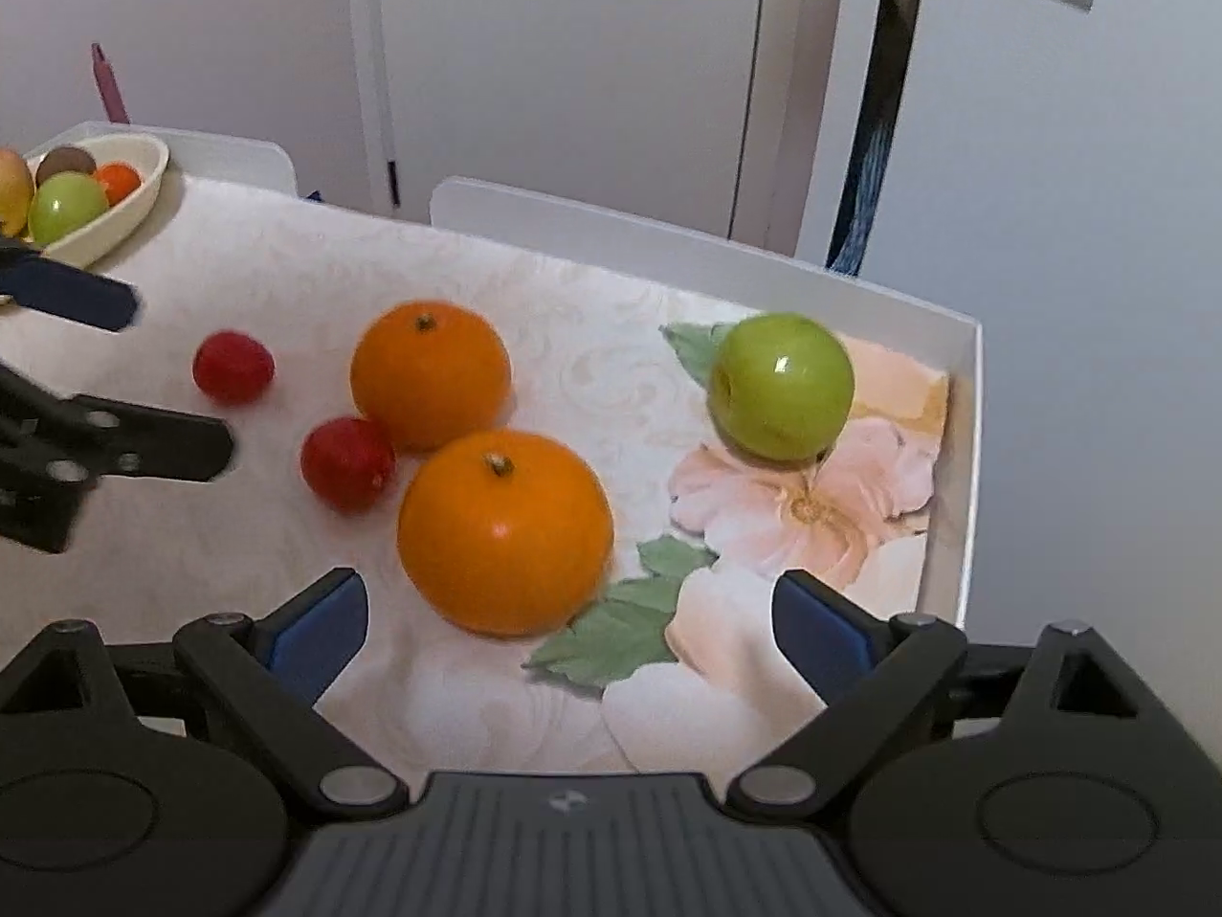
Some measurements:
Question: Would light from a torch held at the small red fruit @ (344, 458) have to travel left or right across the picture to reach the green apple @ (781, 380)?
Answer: right

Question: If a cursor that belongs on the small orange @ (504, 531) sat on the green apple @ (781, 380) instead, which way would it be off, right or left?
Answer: right

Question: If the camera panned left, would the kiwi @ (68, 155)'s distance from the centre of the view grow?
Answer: no

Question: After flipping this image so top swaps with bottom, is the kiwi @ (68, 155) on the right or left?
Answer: left

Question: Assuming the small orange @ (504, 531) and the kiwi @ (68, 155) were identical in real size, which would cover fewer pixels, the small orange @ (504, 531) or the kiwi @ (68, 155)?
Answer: the kiwi

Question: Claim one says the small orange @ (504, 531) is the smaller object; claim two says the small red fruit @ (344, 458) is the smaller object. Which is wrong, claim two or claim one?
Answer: claim one

